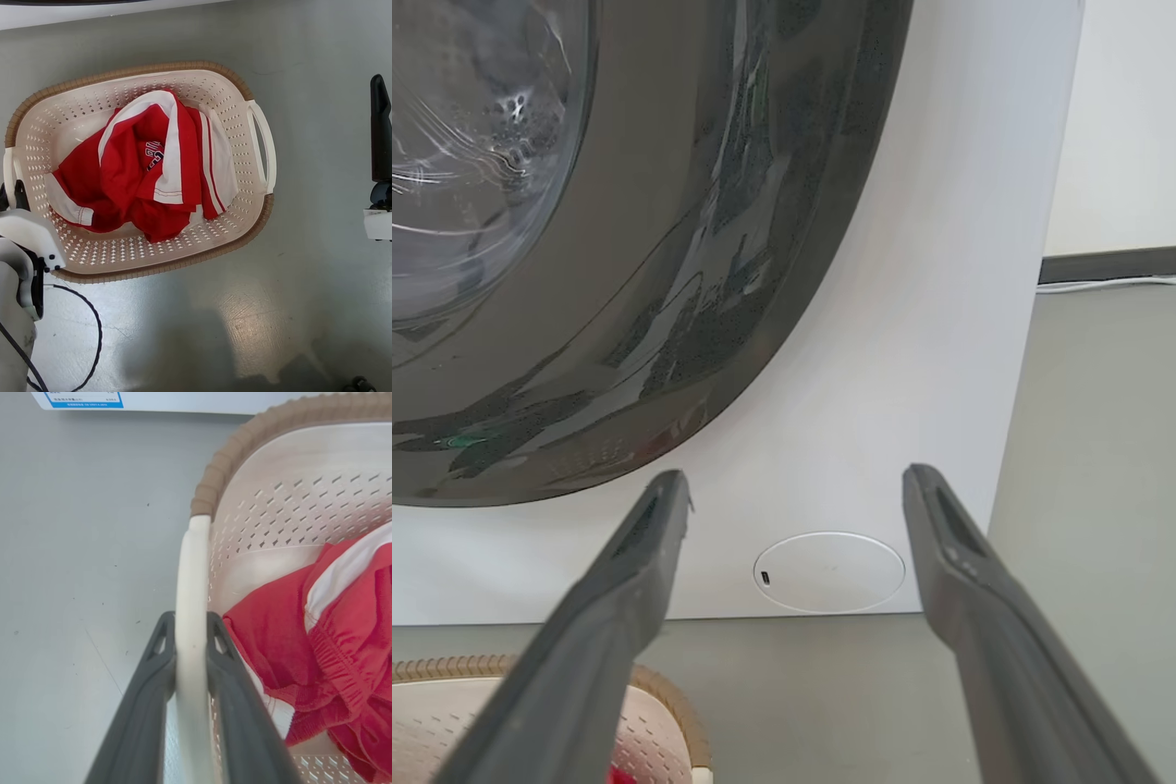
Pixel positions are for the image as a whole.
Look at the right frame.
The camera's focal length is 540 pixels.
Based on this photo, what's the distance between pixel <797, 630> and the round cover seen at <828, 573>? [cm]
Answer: Approx. 9.2 cm.
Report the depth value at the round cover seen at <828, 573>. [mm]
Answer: Approx. 385 mm.
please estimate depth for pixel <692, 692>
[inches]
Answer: Approx. 16.5 in.
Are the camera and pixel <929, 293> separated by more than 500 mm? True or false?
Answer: False.
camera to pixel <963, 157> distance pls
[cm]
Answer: Approx. 18.5 cm.
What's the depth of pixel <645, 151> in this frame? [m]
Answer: Approx. 0.165 m.
